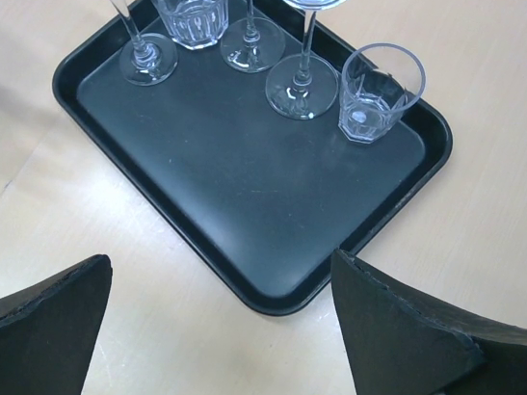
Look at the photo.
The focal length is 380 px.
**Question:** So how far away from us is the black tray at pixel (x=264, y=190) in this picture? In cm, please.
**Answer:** I'd say 35.6cm.

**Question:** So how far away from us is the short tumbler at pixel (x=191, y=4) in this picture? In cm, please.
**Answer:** I'd say 35.0cm.

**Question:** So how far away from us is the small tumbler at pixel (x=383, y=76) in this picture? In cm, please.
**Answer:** I'd say 32.6cm.

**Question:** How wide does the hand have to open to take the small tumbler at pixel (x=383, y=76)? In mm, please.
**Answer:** Something like 83mm.

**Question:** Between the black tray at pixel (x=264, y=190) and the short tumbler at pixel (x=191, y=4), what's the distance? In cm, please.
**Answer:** That's roughly 18.5cm.

